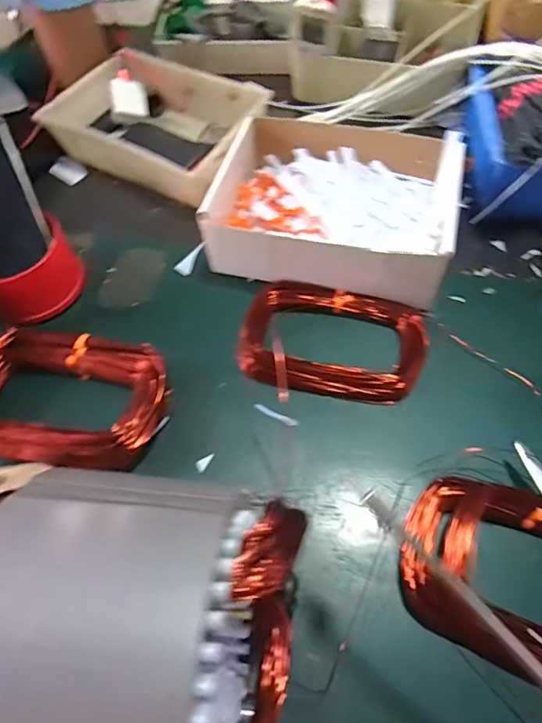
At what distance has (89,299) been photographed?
0.522 meters

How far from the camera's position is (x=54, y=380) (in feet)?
1.532

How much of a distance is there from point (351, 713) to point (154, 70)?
0.756 m

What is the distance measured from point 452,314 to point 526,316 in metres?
0.073

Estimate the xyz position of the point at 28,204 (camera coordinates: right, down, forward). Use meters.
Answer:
(-0.241, -0.157, 0.484)

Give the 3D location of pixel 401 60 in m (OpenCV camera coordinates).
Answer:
(0.166, -0.383, 0.597)

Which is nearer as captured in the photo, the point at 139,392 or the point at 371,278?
the point at 139,392

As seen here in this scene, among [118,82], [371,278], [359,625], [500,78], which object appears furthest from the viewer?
[118,82]

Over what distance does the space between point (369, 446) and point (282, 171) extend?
313 millimetres

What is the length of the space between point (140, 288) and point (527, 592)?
1.719 ft

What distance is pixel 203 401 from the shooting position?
1.469ft

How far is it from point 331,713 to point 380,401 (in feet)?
0.801

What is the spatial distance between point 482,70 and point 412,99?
8.8 cm

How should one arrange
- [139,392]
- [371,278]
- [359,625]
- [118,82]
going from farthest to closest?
[118,82] → [371,278] → [139,392] → [359,625]

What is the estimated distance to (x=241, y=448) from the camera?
42.9 cm

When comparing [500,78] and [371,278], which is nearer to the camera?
[371,278]

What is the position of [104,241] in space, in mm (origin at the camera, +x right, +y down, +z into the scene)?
(-190, -138, 555)

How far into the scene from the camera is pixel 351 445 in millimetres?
467

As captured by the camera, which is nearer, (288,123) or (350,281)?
(350,281)

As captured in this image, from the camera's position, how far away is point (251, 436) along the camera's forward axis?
436mm

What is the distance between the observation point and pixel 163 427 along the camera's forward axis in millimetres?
431

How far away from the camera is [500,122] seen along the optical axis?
50.8cm

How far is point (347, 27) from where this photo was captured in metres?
0.614
